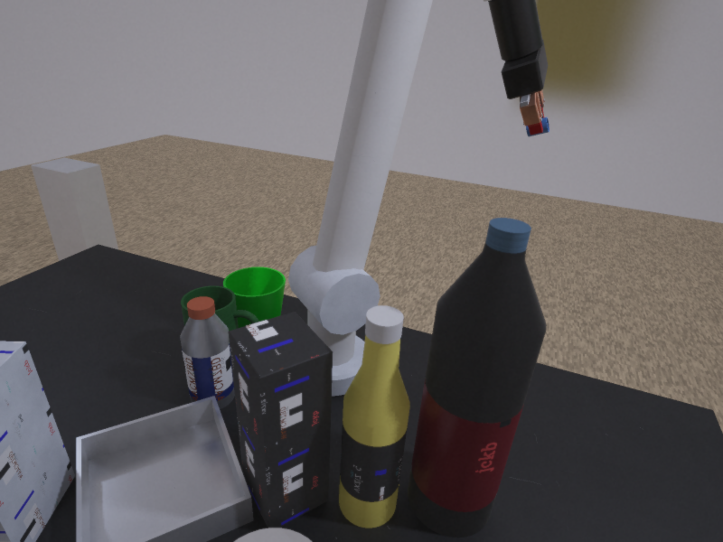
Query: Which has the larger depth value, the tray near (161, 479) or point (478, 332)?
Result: tray near (161, 479)
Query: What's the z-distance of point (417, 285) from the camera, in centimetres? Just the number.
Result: 275.6
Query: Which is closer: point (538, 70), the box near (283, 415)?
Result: box near (283, 415)
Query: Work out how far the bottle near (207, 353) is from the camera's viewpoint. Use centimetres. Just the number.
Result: 52.2
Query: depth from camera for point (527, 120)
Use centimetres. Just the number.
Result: 61.3
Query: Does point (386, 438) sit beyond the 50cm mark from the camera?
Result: No.
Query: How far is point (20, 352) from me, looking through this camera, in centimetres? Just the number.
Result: 38.4
